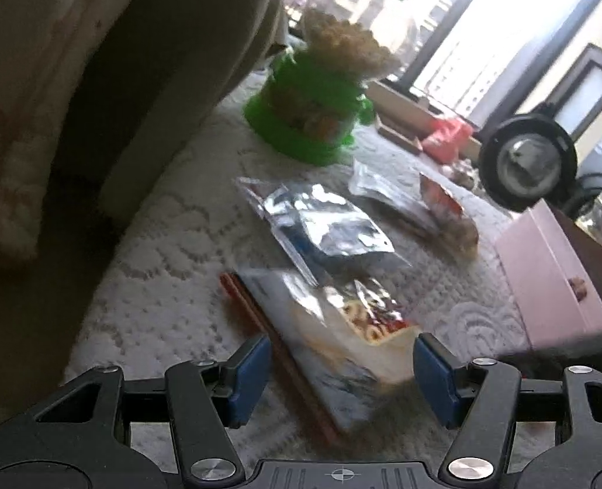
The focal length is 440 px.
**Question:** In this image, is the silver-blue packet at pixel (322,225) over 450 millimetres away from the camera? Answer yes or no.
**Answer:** No.

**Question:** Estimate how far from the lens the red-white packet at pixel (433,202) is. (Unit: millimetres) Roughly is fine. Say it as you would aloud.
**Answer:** Three hundred thirty-three millimetres.

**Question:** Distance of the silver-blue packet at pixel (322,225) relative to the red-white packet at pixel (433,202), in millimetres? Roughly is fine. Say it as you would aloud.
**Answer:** One hundred thirty-four millimetres.

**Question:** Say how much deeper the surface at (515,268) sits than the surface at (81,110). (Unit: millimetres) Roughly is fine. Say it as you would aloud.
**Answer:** Ninety-nine millimetres.

